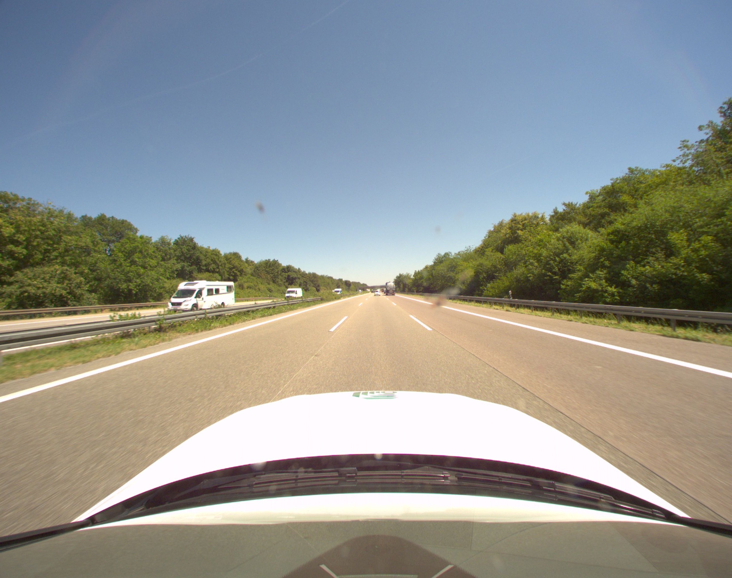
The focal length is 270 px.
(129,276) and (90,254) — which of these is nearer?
(129,276)

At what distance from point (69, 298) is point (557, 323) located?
152 ft

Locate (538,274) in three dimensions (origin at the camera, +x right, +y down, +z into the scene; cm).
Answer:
(1450, -110, 2371)

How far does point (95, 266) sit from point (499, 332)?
4949 centimetres

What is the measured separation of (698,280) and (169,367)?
19023 mm

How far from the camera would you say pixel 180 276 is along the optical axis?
52807 millimetres

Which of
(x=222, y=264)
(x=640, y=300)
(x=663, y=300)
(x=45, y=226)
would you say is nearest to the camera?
(x=663, y=300)

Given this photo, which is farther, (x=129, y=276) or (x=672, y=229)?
(x=129, y=276)

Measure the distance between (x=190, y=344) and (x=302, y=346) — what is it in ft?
12.1

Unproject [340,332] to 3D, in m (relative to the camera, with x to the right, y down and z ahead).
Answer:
(-1.11, 1.63, 9.97)

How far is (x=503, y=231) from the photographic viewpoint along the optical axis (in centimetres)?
4577

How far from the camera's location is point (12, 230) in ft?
97.6

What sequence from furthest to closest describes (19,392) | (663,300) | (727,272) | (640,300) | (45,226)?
1. (45,226)
2. (640,300)
3. (663,300)
4. (727,272)
5. (19,392)

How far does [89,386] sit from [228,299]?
26121mm

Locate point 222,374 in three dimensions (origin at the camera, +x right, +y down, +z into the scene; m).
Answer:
(-2.78, 1.61, 5.13)

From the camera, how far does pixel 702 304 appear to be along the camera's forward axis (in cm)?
1263

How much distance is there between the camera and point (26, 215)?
101ft

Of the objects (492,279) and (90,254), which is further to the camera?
(90,254)

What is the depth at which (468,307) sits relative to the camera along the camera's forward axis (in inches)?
888

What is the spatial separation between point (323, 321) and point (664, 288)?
17.0 metres

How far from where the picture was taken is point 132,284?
3476cm

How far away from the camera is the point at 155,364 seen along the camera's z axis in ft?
19.7

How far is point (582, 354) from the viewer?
6.06 meters
